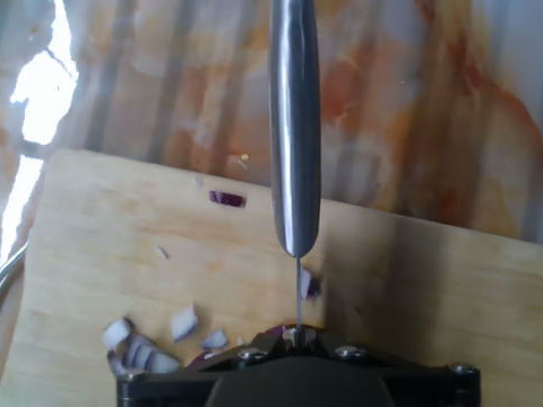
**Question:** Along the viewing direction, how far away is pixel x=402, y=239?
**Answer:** 0.295 m

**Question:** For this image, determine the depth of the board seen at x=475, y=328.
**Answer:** 0.288 m

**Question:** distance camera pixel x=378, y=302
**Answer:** 0.294 m

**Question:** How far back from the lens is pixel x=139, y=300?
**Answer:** 0.304 m

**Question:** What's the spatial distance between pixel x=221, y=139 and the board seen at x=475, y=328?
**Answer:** 0.191 m

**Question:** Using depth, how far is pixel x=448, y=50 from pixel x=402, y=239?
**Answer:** 0.126 m

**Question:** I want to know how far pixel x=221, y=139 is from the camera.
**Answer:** 0.325 m

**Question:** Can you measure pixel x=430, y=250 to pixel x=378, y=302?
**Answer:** 0.043 m

